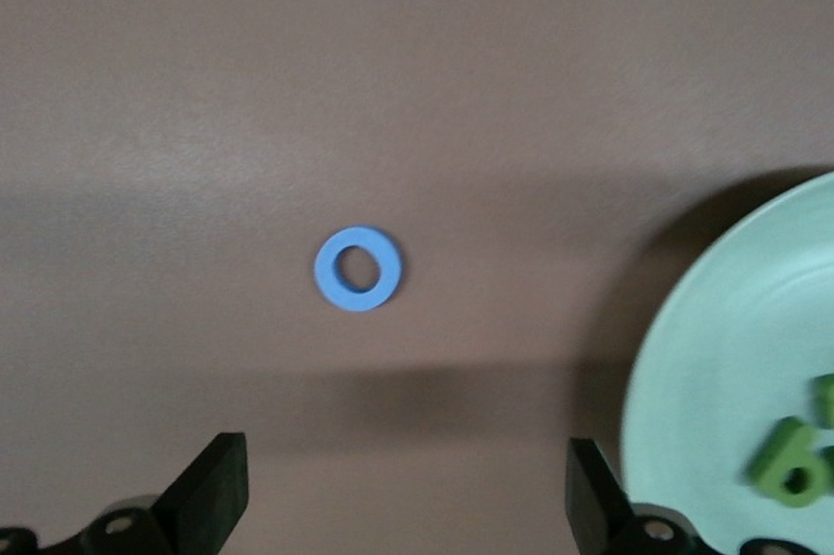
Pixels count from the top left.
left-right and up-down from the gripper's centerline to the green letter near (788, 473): 149 mm right and 28 mm down
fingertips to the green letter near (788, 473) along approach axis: 50 mm
